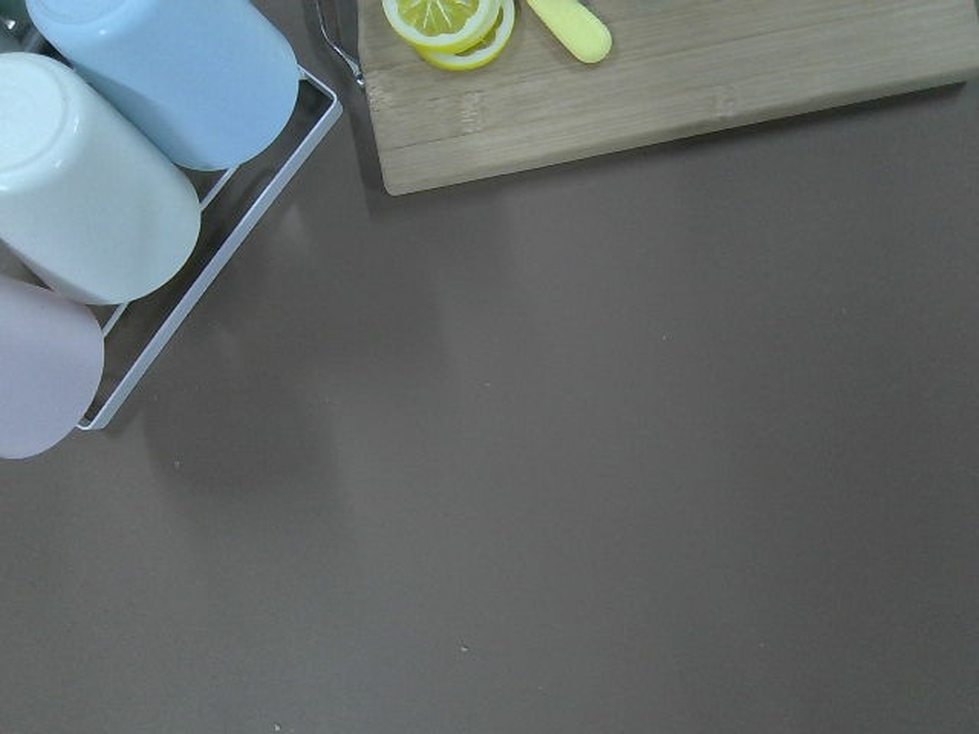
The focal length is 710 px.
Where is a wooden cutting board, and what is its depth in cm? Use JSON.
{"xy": [692, 68], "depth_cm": 38.1}
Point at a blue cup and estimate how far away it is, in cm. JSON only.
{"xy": [199, 72], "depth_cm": 27.1}
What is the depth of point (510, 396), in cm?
39.2
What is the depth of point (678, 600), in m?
0.385
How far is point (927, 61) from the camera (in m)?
0.378
